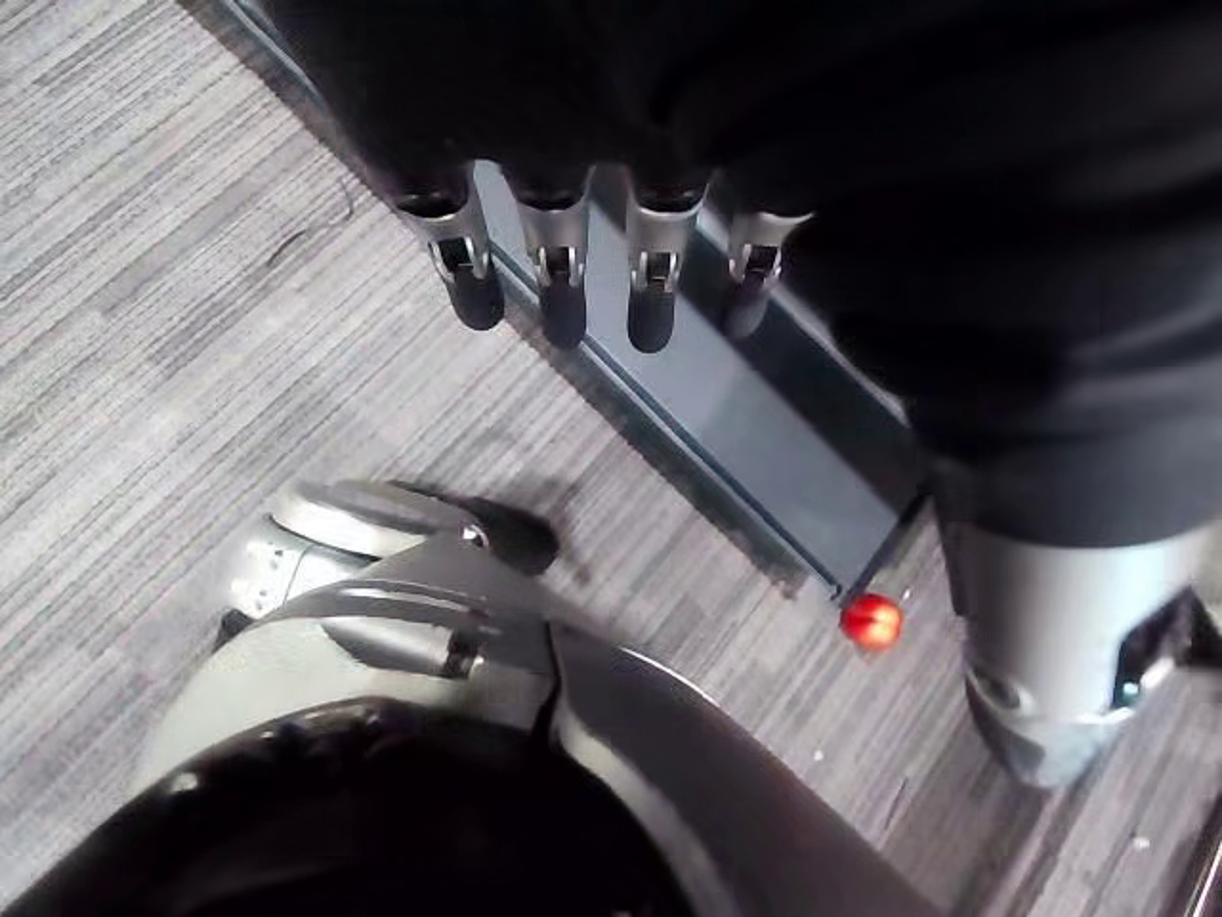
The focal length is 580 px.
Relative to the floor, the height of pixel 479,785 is 45.1 centimeters.
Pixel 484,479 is 0.0 centimeters above the floor.
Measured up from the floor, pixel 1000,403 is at 53.2 centimeters.
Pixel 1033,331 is 54.0 centimeters above the floor.
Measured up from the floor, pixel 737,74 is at 53.9 centimeters.
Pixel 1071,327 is 54.2 centimeters above the floor.
